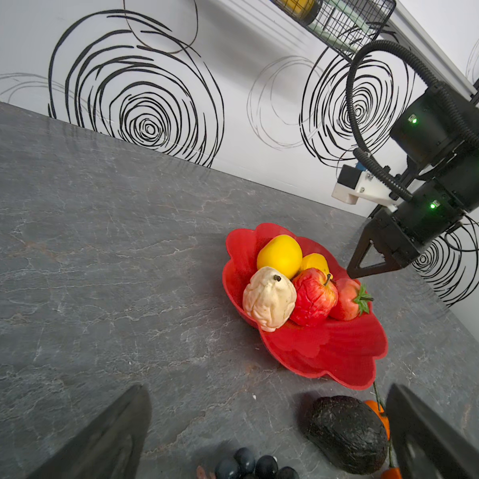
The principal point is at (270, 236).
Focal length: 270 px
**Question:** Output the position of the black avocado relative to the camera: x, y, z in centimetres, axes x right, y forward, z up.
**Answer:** (7.0, 24.8, -16.1)

